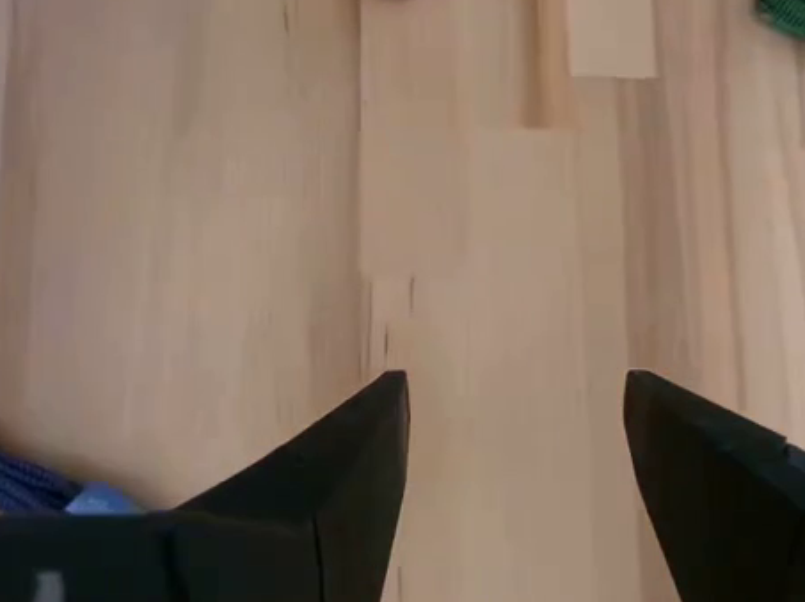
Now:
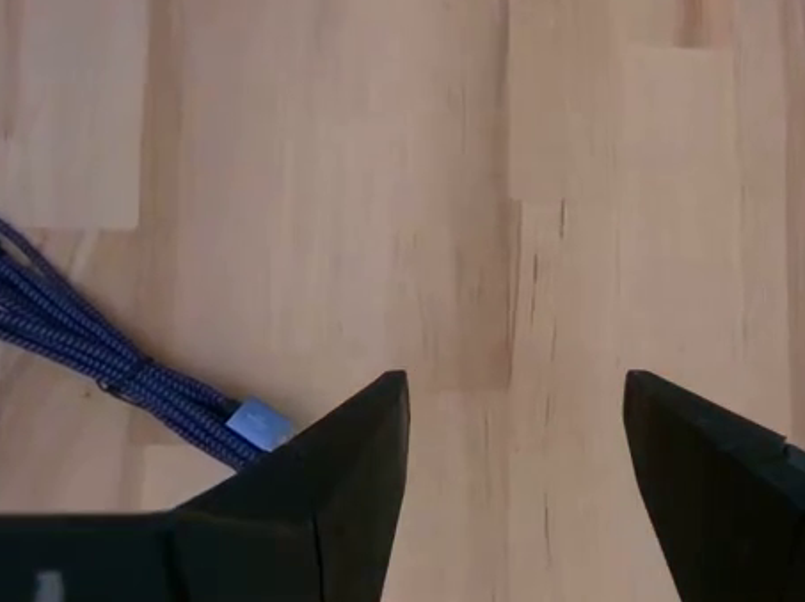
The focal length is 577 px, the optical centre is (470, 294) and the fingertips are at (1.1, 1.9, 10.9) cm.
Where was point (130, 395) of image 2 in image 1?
out of view
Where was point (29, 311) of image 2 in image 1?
out of view
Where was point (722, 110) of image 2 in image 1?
[564, 186]
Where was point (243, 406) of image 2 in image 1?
[85, 492]
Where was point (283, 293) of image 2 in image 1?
[134, 376]
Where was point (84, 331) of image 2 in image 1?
out of view
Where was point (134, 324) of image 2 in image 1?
out of view
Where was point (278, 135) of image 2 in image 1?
[134, 220]
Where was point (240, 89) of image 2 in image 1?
[98, 174]
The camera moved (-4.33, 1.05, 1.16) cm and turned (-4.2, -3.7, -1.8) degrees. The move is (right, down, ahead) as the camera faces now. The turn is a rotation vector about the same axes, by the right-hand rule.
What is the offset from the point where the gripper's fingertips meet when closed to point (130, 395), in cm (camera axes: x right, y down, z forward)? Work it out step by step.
Same point in image 1: out of view, so can't triangulate
Estimated depth ≈ 19.6 cm
Right of the camera = (x − centre x) × depth ÷ focal length = (130 − 470) × 19.6 ÷ 577 = -11.5 cm
Down from the camera = (y − centre y) × depth ÷ focal length = (395 − 294) × 19.6 ÷ 577 = 3.4 cm
Offset = (right, down, depth) − fingertips = (-11.5, 3.4, 19.6) − (1.1, 1.9, 10.9) = (-12.6, 1.5, 8.7) cm
Between the fingers? no
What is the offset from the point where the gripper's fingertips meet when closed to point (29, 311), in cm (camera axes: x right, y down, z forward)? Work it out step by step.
Same point in image 1: out of view, so can't triangulate
Estimated depth ≈ 19.7 cm
Right of the camera = (x − centre x) × depth ÷ focal length = (29 − 470) × 19.7 ÷ 577 = -15.1 cm
Down from the camera = (y − centre y) × depth ÷ focal length = (311 − 294) × 19.7 ÷ 577 = 0.6 cm
Offset = (right, down, depth) − fingertips = (-15.1, 0.6, 19.7) − (1.1, 1.9, 10.9) = (-16.2, -1.3, 8.8) cm
Between the fingers? no
